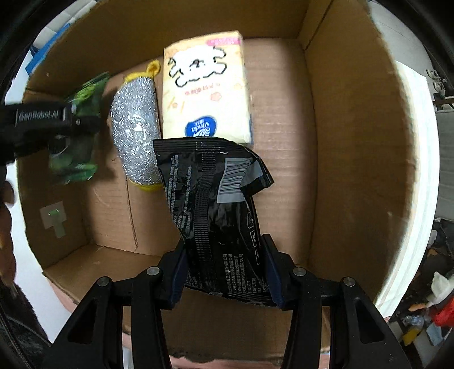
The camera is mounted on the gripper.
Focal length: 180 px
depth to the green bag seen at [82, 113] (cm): 11.3
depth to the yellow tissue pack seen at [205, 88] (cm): 10.3
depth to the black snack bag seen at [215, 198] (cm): 9.1
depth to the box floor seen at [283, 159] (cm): 12.1
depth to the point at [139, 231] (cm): 16.5
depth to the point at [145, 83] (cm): 12.3
